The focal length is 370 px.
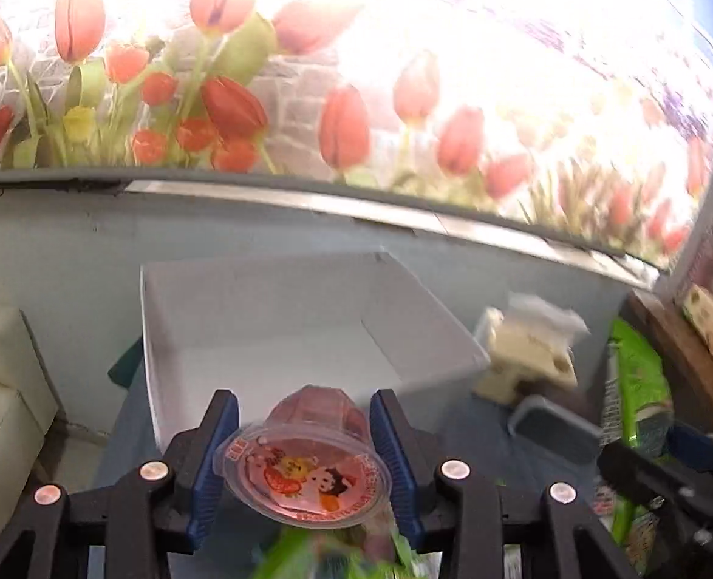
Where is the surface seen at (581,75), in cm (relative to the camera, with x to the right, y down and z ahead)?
(31.7, -28.8, 37.9)

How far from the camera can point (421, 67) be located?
37.2cm

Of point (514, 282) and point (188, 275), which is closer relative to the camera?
point (188, 275)

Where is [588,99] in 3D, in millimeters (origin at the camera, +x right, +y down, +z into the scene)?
(334, -262, 399)

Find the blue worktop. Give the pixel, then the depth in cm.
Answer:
[482,430], 40.8 cm

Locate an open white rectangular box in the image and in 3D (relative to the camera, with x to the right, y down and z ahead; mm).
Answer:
(288, 332), at (-85, 54, 460)

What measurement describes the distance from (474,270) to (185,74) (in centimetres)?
48.9

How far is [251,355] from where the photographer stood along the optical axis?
42.0 centimetres

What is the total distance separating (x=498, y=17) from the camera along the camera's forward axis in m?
0.337

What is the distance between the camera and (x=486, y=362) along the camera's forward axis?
12.72 inches

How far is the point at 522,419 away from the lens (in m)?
0.391

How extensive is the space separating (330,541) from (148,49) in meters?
0.523

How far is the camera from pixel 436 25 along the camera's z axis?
344mm

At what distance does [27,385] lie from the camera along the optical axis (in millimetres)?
542

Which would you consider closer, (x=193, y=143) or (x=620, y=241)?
(x=193, y=143)

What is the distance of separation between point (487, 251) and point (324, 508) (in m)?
0.531

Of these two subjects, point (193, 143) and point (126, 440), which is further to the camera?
point (193, 143)

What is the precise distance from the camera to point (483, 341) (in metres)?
0.457

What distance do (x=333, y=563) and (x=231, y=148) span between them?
0.422m

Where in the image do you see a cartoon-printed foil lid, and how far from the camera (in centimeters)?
(306, 475), 8.7 centimeters
